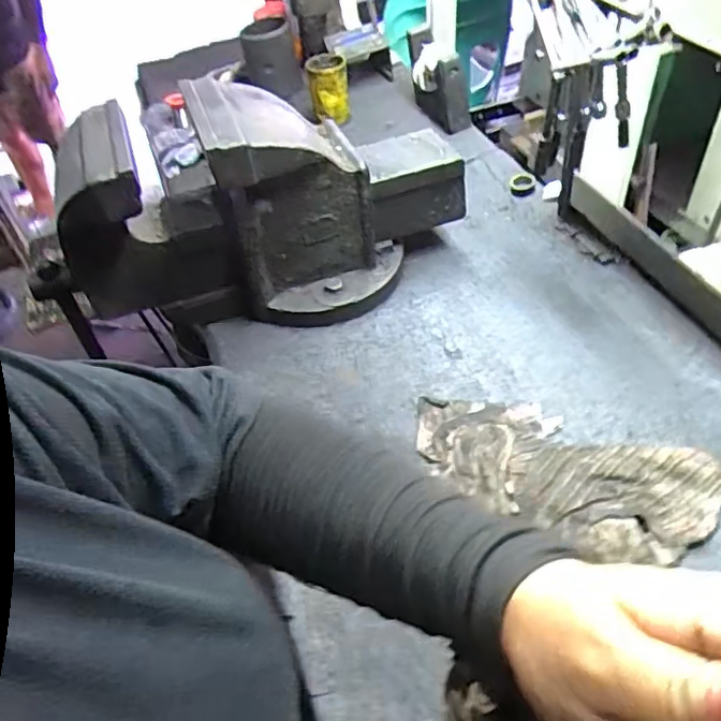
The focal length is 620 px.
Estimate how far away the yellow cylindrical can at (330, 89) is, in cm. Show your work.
Edge pixels: (331, 53), (337, 125)
Actual size ≈ 14.0 cm
Size in the image = √((337 − 331)² + (125 − 53)²) = 72 px
Distance = focal length × actual size ÷ size in the image = 620 × 14.0 ÷ 72 = 120.6 cm
